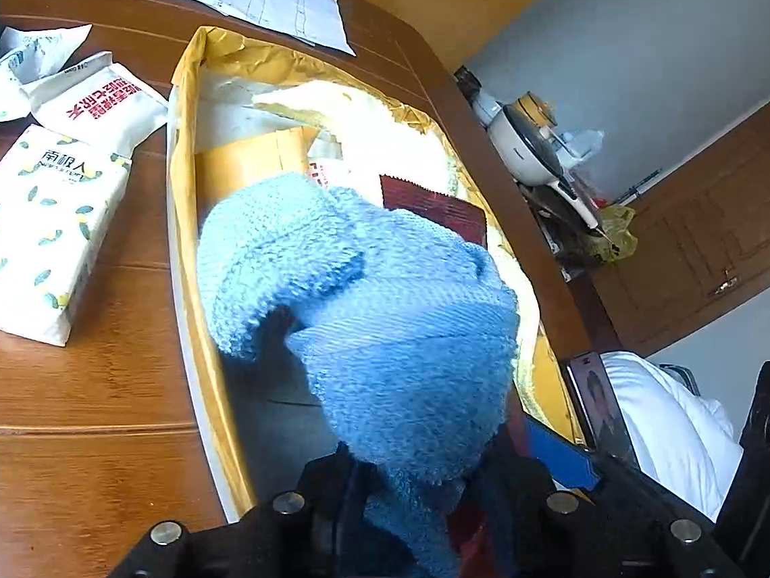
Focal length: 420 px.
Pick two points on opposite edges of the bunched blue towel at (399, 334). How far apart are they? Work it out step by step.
Real size ≈ 5.3 cm
Endpoints: (321, 407), (489, 253)
Size in pixels = √((489 − 321)² + (407 − 253)²) = 228 px
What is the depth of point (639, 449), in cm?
83.2
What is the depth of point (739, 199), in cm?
206.5
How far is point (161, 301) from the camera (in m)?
0.135
